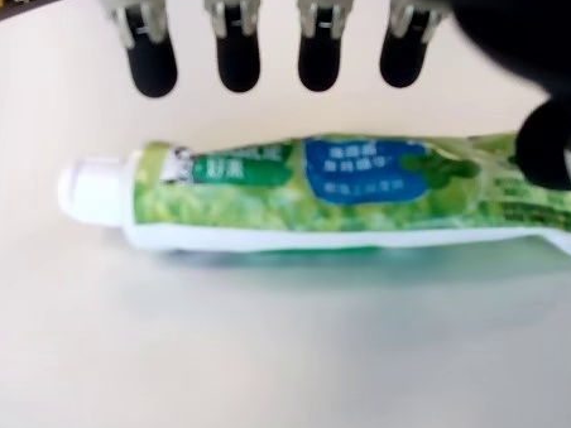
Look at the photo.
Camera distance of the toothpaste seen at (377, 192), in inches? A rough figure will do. 4 in.
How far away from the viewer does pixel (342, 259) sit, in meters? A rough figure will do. 0.12 m.
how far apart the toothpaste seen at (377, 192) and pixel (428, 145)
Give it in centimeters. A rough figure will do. 2 cm.
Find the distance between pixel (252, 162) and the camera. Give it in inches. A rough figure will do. 5 in.
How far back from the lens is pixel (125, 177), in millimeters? 118 mm.
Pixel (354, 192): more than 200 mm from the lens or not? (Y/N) N.
